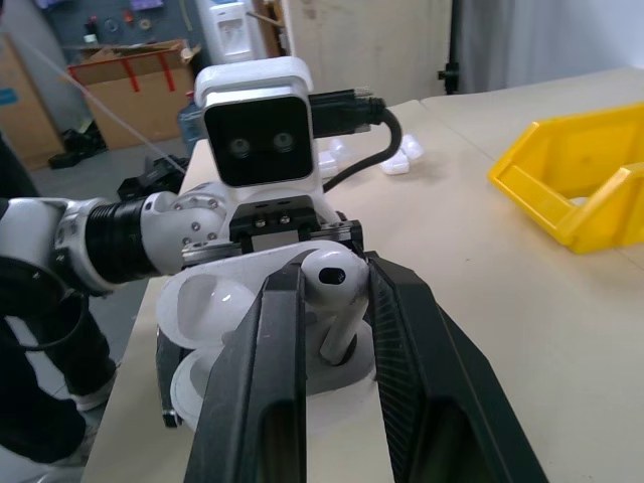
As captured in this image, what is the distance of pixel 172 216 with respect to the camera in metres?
0.24

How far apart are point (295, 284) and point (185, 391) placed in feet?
0.18

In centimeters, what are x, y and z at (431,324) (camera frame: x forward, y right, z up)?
(6.9, 2.0, -1.5)

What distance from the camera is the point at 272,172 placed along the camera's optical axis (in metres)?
0.16

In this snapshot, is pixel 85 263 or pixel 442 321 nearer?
pixel 442 321

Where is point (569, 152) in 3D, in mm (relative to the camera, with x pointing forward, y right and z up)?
(378, 243, 85)

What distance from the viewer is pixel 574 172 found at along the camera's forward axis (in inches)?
15.29

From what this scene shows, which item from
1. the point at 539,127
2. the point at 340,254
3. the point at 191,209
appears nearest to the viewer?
the point at 340,254

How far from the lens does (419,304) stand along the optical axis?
2.89 inches

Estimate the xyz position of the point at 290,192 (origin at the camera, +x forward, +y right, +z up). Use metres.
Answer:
(0.164, -0.011, 0.020)

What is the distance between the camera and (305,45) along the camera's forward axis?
3.255ft

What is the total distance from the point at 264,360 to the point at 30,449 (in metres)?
1.10

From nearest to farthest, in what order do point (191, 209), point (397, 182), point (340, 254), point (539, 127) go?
point (340, 254), point (191, 209), point (539, 127), point (397, 182)

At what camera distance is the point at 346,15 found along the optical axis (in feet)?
3.11

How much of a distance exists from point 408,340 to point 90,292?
0.25m

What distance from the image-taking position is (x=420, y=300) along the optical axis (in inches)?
2.93

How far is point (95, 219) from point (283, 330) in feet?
0.71

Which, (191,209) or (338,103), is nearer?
(338,103)

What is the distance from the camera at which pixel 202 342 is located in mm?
103

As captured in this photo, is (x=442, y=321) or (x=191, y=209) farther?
(x=191, y=209)

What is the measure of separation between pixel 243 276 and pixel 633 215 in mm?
310

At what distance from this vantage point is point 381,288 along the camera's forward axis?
0.277ft

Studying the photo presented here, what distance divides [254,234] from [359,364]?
0.06 metres
